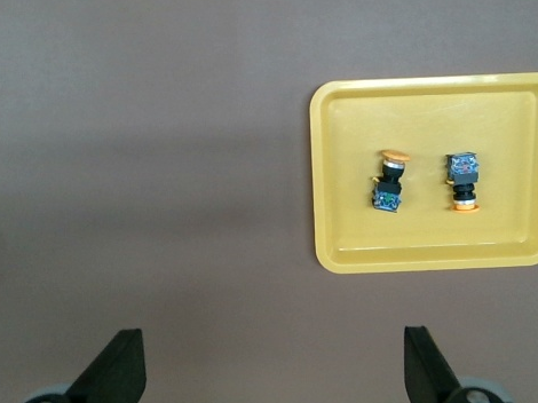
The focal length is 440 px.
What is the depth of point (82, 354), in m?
0.675
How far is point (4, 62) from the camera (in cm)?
58.7
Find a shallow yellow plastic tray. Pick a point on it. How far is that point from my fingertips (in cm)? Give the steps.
Where the fingertips would meet: at (274, 336), depth: about 16.4 cm
Shallow yellow plastic tray: at (505, 118), depth: about 60.1 cm
Forward = object depth - fingertip depth = 60.1 - 16.4 = 43.7 cm
Right of the fingertips: about 28.6 cm
Down from the fingertips: about -13.6 cm
Straight-line distance = sqrt(forward^2 + right^2 + down^2) = sqrt(43.7^2 + 28.6^2 + (-13.6)^2) = 54.0 cm
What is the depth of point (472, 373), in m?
0.678
